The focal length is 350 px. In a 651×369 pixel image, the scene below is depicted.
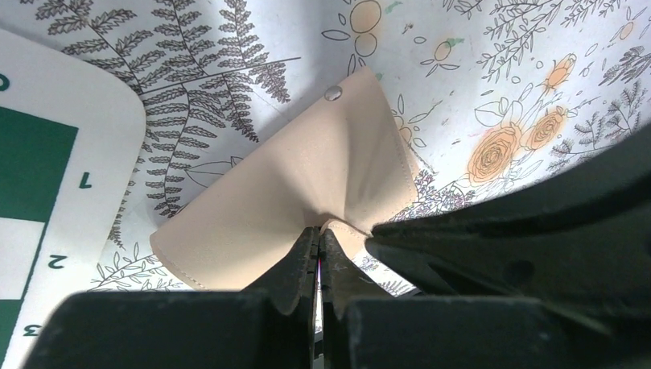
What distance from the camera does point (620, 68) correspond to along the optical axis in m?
0.215

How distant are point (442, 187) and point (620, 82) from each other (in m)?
0.141

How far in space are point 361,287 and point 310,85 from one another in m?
0.080

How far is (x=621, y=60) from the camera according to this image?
0.695ft

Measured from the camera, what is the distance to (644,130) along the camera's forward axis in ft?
0.246

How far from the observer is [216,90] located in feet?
0.383

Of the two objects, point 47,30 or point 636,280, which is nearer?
point 636,280

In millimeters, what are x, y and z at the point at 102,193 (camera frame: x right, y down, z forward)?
(-77, 3, 117)

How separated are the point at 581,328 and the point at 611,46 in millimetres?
194

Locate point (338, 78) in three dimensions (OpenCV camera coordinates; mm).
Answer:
(5, -41, 134)

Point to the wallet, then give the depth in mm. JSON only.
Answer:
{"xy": [278, 172], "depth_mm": 131}

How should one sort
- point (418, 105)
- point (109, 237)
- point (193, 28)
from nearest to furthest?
point (193, 28) < point (109, 237) < point (418, 105)

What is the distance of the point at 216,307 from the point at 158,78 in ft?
0.314

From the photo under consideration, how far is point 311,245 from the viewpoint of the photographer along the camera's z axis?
0.386 ft

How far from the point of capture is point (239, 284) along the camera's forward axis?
14.6 centimetres

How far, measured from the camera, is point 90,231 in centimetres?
12.3

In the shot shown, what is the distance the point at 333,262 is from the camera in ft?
0.329
